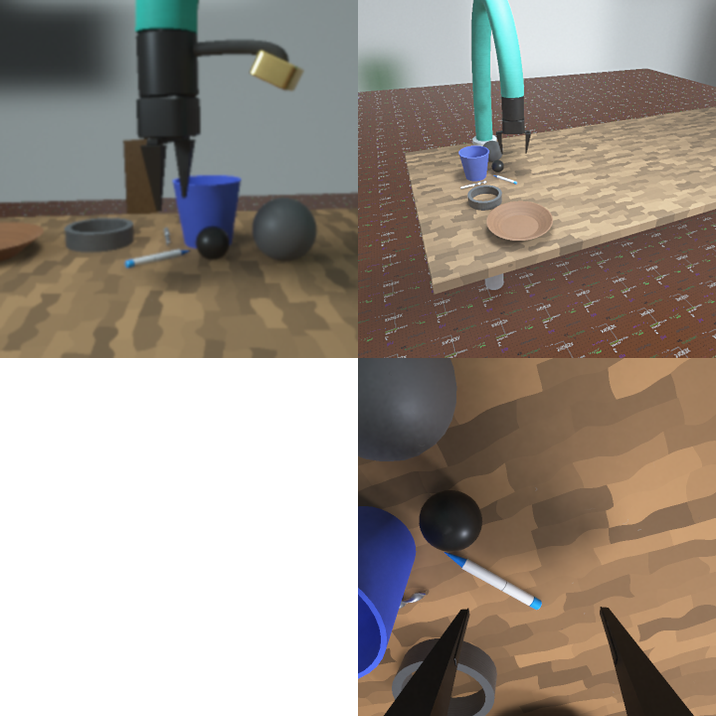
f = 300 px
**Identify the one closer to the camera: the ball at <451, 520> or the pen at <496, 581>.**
The ball.

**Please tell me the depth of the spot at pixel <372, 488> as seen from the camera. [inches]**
Close to 7.8 inches.

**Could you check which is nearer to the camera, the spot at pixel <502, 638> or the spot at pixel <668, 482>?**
Pretty sure it's the spot at pixel <668, 482>.

